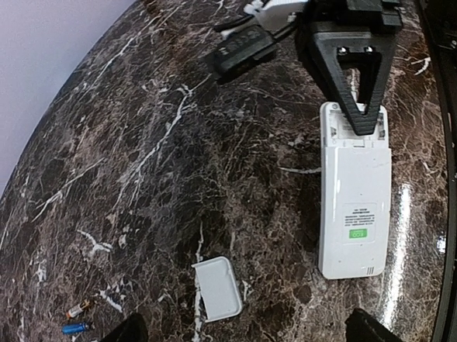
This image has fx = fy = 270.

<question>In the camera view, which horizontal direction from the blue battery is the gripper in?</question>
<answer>Right.</answer>
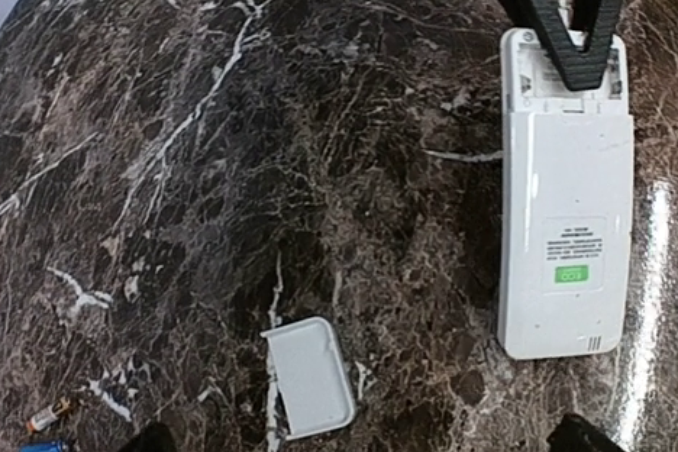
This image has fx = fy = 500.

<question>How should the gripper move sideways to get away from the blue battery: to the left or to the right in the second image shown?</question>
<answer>Right.</answer>
